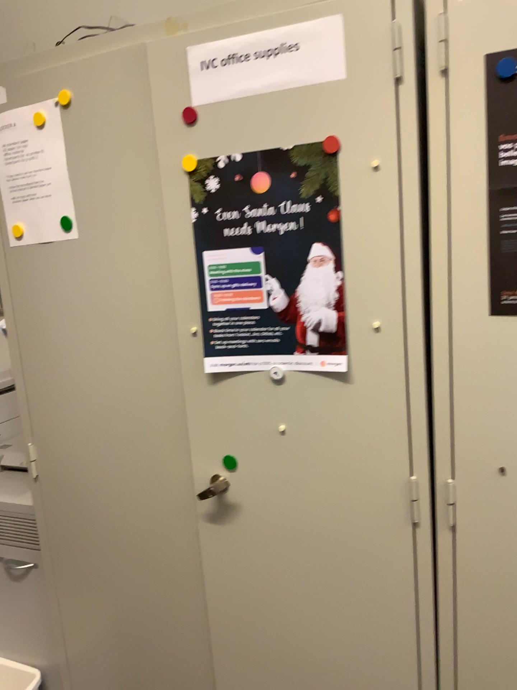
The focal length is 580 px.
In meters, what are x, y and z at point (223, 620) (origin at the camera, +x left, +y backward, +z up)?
(0.08, -1.30, -0.64)

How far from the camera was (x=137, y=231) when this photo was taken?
1.21 meters

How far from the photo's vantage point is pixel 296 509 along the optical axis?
1187 millimetres

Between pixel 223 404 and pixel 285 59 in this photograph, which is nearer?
pixel 285 59

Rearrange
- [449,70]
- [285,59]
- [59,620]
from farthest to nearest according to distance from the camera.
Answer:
[59,620], [285,59], [449,70]

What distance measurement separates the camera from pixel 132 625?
142cm

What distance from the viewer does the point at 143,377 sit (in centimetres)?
127

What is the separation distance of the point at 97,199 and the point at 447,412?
2.74 ft

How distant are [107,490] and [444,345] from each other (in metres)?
0.85

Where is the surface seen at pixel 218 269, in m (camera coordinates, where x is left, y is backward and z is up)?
(0.08, -1.14, 0.13)

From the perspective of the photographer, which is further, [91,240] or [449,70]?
[91,240]

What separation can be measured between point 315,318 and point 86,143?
2.04ft

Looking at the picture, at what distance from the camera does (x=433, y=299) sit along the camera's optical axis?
1016 mm

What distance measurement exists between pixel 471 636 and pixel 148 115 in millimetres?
1191

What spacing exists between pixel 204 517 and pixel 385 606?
42 centimetres

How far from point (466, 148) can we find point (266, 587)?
3.14ft

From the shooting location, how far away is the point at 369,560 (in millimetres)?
1152

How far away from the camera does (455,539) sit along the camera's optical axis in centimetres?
108

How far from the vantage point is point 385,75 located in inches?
38.6

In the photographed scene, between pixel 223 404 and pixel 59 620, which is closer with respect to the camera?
pixel 223 404

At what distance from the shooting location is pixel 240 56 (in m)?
1.05

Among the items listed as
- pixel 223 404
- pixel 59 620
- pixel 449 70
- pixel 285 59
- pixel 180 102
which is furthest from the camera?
pixel 59 620

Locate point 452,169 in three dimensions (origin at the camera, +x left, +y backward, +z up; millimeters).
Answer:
(-327, -966, 281)
